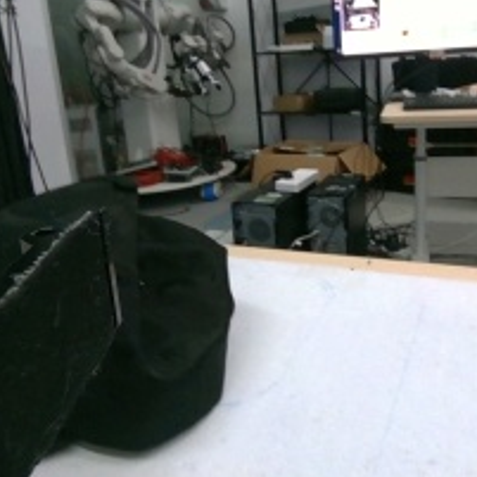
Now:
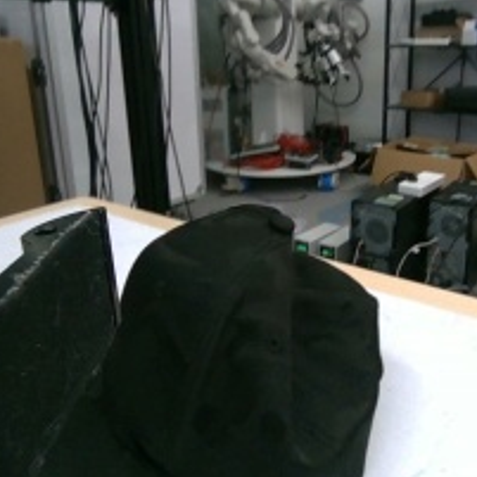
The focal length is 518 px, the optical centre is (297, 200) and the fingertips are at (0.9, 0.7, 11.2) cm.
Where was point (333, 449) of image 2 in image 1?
[185, 367]
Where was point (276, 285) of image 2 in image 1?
[120, 232]
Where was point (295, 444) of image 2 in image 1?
[146, 364]
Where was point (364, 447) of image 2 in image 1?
[221, 369]
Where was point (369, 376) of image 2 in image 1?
[219, 309]
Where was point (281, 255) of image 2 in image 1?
[125, 209]
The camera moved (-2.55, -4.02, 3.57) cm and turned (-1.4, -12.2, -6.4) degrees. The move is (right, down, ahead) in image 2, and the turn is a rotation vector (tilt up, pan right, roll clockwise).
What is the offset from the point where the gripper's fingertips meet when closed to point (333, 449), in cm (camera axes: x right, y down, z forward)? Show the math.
Same point in image 1: (185, 367)
Lens distortion: small
With the camera's turn undone = (185, 367) rotated by (1.4, 12.2, 6.4) degrees = (281, 342)
Shift in y = 342 - 449 = -107 px
Pixels from centre = 342 - 200 = 142 px
Depth = (focal length * move down - pixels from centre * move ahead) / shift = (518 * (-4.02) - 142 * 3.57) / (-107) = (-2082.36 - 506.94) / (-107) = -2589.3 / (-107) = 24.2 cm
Right of the camera = (x - centre x) * depth / focal length = (333 - 297) * 24.2 / 518 = 1.7 cm
Down from the camera = (y - centre y) * depth / focal length = (449 - 200) * 24.2 / 518 = 11.6 cm
Offset = (right, down, depth) - fingertips = (1.7, 11.6, 24.2) - (0.9, 0.7, 11.2) = (0.8, 10.9, 13.0) cm
Between the fingers? no
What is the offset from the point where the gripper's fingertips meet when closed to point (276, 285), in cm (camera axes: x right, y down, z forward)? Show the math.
Same point in image 1: (120, 232)
Lens distortion: small
With the camera's turn undone = (120, 232) rotated by (1.4, 12.2, 6.4) degrees = (235, 205)
Shift in y = 205 - 285 = -80 px
Pixels from centre = 205 - 200 = 5 px
Depth = (focal length * move down - pixels from centre * move ahead) / shift = (518 * (-4.02) - 5 * 3.57) / (-80) = (-2082.36 - 17.85) / (-80) = -2100.21 / (-80) = 26.3 cm
Right of the camera = (x - centre x) * depth / focal length = (276 - 297) * 26.3 / 518 = -1.1 cm
Down from the camera = (y - centre y) * depth / focal length = (285 - 200) * 26.3 / 518 = 4.3 cm
Offset = (right, down, depth) - fingertips = (-1.1, 4.3, 26.3) - (0.9, 0.7, 11.2) = (-2.0, 3.6, 15.1) cm
Between the fingers? no
